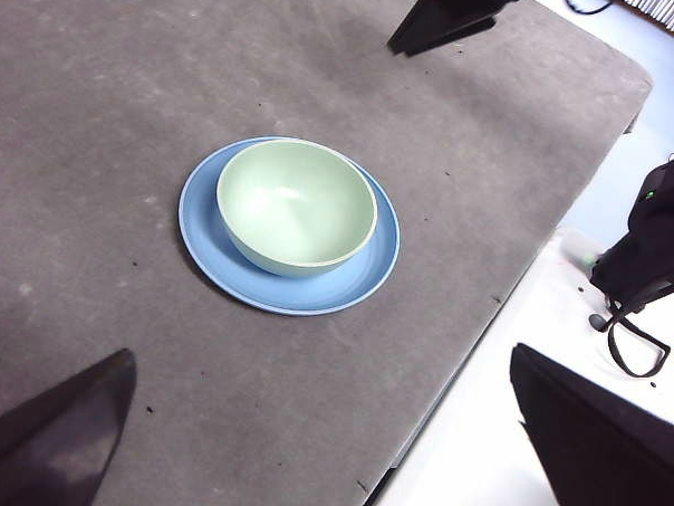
| required lateral move for the bowl near (297, 203) | left |
| the bowl near (297, 203) offset from fingertips along pointing direction | 36.7 centimeters |
